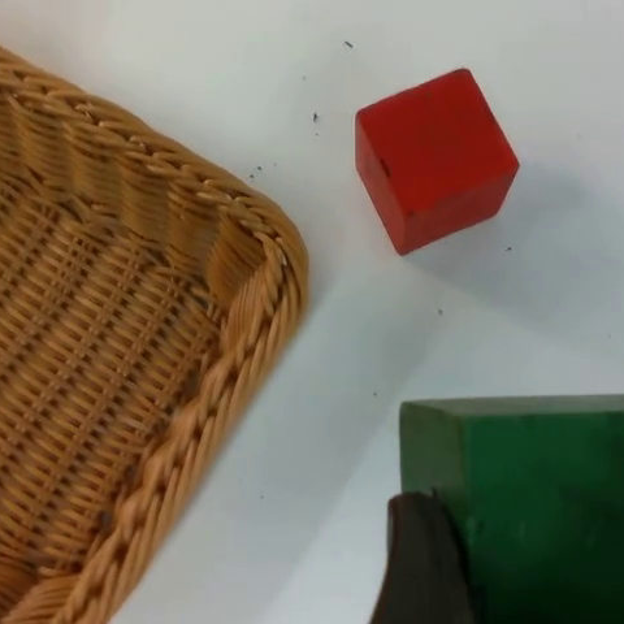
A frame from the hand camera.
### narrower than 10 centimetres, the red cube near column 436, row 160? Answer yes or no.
yes

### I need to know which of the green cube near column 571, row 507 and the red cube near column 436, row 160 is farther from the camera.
the red cube

